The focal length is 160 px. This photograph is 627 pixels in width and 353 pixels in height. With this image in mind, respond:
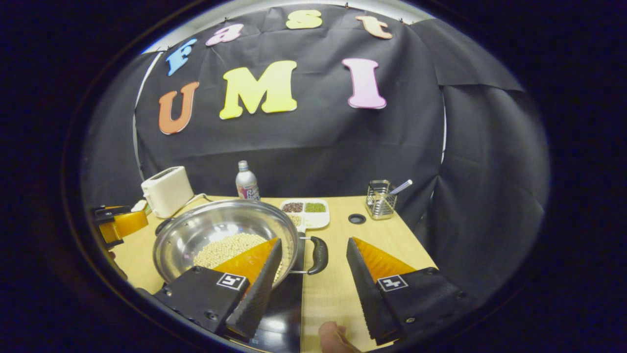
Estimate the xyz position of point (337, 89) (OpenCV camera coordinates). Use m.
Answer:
(0.099, -0.436, 0.561)

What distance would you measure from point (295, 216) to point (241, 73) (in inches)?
29.88

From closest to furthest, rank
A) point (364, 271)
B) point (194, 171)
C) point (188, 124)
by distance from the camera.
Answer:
1. point (364, 271)
2. point (188, 124)
3. point (194, 171)

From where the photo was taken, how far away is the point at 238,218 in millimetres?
307

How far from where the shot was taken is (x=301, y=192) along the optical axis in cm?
72.4

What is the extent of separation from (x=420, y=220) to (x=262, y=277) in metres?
0.998

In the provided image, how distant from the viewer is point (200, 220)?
0.273 metres

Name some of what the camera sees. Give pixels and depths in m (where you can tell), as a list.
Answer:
- pot (216, 228): 0.284 m
- cooktop (281, 314)

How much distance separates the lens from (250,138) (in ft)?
2.074

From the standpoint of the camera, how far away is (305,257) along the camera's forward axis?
11.56 inches

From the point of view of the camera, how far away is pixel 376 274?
7.8 cm

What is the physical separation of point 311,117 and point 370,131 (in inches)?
10.20

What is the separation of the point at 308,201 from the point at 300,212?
7.6cm

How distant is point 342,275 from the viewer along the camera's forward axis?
0.255 metres

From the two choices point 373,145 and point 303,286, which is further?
point 373,145

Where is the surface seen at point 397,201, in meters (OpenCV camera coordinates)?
(0.436, 0.124, 0.734)

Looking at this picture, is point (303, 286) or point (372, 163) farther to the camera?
point (372, 163)

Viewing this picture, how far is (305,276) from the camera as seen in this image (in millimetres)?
253
